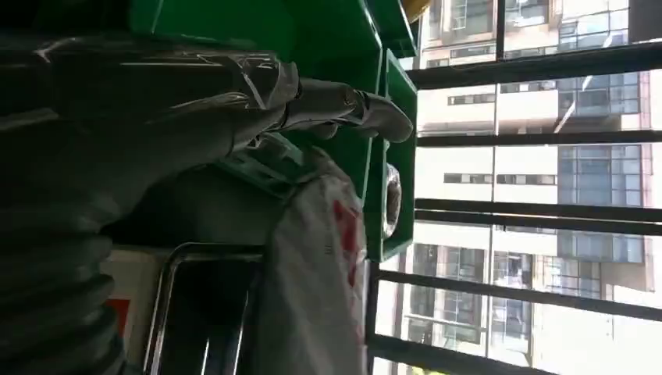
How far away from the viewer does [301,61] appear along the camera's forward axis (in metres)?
0.475

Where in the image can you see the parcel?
[317, 273]

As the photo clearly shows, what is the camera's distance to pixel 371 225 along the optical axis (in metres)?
0.496

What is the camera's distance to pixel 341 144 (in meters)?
0.438

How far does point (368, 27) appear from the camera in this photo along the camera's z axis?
1.426 feet

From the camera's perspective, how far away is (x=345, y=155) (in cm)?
43.5

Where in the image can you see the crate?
(311,30)

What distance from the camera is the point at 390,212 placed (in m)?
0.584

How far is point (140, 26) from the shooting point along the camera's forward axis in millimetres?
182
